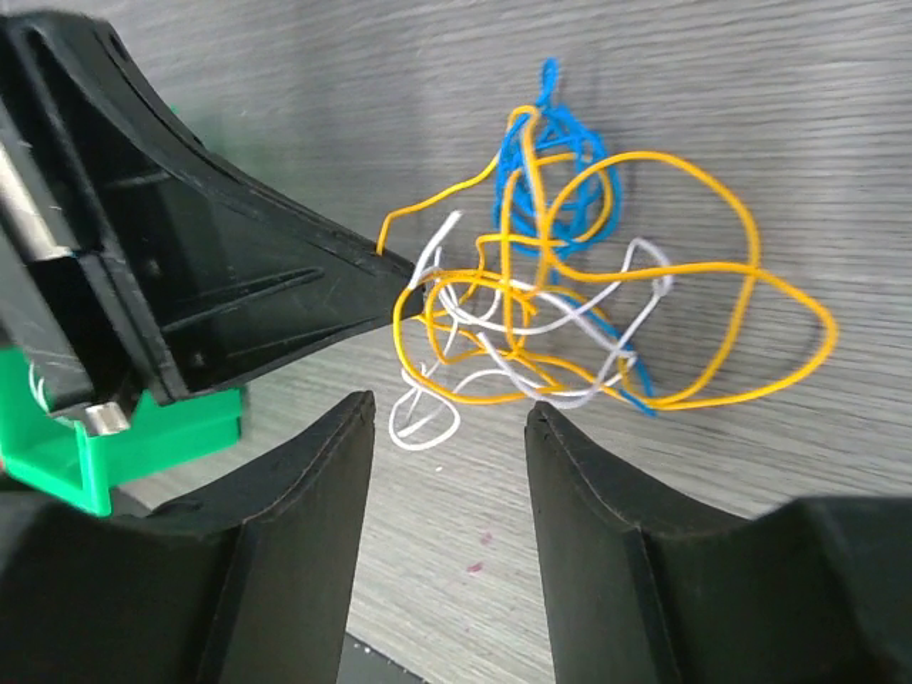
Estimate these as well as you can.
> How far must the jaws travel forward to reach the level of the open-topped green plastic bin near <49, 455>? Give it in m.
approx. 0.056 meters
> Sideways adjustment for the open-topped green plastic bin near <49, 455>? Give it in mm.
left by 210 millimeters
